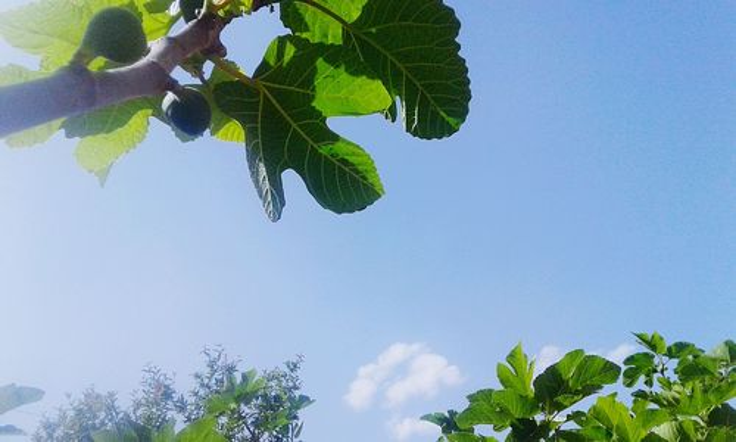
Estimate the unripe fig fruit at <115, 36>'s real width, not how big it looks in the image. Approximately 3.1 cm
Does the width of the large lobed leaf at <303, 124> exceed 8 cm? Yes
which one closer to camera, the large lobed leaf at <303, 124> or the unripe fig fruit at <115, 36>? The unripe fig fruit
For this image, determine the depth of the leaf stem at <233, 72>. Approximately 64.3 cm
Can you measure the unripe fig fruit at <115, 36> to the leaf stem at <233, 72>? Approximately 12.4 cm
